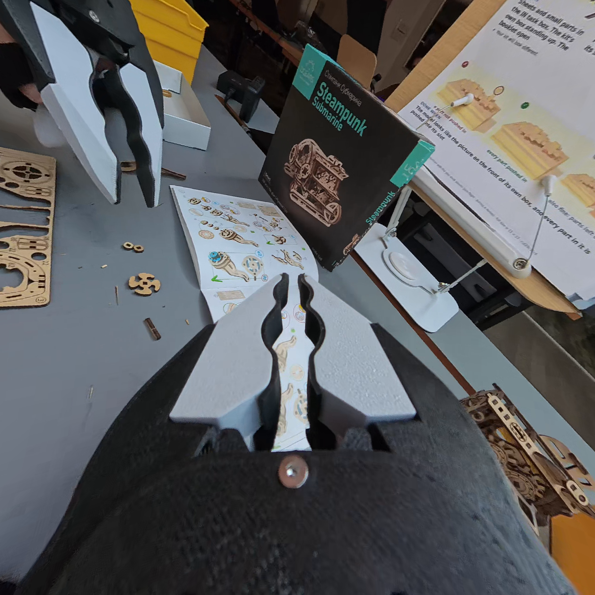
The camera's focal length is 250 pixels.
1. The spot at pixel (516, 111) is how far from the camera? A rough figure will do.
Looks like 10 inches.
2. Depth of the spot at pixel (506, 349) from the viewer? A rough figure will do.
The depth is 89 inches.
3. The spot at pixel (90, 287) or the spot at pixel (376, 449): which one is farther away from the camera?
Looks like the spot at pixel (90, 287).
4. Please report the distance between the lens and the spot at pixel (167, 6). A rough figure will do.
Approximately 15 inches.
